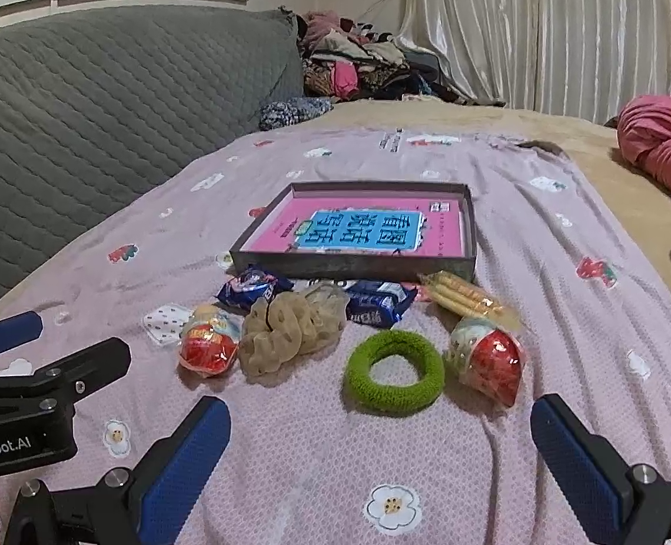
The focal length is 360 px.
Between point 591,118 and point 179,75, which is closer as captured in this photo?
point 179,75

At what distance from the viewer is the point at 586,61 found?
187.4 cm

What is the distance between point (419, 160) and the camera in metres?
0.701

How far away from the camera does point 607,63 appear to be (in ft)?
5.960

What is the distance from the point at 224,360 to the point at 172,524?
0.227 m

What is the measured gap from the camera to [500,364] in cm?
22.3

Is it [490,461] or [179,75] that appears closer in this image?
[490,461]

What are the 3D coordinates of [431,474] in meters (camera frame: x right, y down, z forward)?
(0.058, 0.129, 0.200)

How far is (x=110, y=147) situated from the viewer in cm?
74.6

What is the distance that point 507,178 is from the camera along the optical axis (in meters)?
0.615

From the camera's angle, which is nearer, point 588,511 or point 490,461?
point 588,511

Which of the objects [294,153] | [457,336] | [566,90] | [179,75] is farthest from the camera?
[566,90]

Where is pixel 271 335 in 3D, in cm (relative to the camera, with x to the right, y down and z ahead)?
(-5.4, 5.1, 29.3)

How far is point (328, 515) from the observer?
0.184m

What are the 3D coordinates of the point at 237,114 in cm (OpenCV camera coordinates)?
(-38.2, -59.3, 124.0)

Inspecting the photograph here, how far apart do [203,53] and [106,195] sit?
0.655 metres

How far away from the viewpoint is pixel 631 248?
39.5 centimetres

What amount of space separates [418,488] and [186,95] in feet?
3.902

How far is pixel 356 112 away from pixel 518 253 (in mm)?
1230

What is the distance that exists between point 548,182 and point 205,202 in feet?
2.175

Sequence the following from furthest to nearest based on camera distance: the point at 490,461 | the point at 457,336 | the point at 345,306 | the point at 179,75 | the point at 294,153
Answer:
the point at 179,75, the point at 294,153, the point at 345,306, the point at 457,336, the point at 490,461

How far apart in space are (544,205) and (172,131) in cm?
99.0

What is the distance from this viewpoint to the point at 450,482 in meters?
0.193
